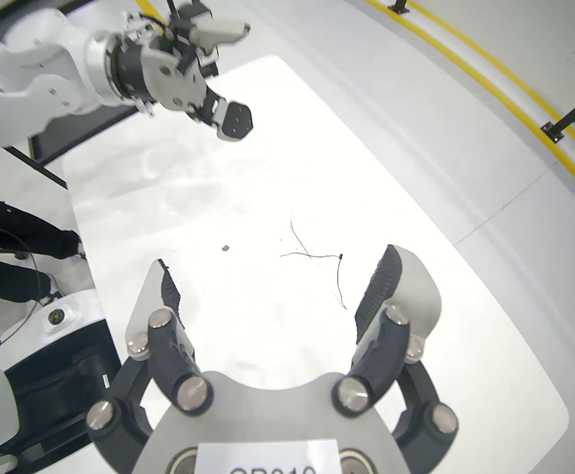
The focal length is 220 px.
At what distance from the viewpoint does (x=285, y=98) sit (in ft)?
1.651

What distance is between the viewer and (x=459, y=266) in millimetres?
363

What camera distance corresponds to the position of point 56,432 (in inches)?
19.52

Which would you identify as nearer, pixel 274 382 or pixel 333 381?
pixel 333 381

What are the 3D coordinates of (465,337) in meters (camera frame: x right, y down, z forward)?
(0.294, 0.159, 0.329)

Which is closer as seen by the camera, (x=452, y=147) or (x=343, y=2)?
(x=452, y=147)

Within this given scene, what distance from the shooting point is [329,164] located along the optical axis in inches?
17.42

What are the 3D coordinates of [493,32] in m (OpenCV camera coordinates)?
(1.237, -1.185, 1.049)

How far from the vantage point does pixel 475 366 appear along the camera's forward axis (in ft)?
1.034

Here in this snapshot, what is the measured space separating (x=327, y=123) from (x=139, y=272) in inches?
19.05

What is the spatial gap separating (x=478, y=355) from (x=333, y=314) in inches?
9.21

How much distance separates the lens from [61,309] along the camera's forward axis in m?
0.608

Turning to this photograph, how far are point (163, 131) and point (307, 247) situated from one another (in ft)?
1.374

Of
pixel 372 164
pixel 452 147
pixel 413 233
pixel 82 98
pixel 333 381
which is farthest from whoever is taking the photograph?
pixel 452 147

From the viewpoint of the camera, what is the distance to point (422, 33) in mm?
1299

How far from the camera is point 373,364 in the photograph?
0.063 meters

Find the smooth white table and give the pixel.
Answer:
(224,179)
